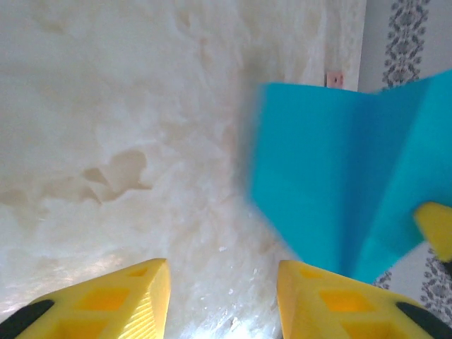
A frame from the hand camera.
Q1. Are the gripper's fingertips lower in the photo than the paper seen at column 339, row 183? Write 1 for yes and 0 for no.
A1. 1

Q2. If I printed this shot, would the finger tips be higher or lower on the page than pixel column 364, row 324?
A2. higher

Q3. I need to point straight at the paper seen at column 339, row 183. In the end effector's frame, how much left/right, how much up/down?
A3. right by 3.9 in / down by 1.7 in

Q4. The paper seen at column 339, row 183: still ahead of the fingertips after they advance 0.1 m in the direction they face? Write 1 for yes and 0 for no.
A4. 1

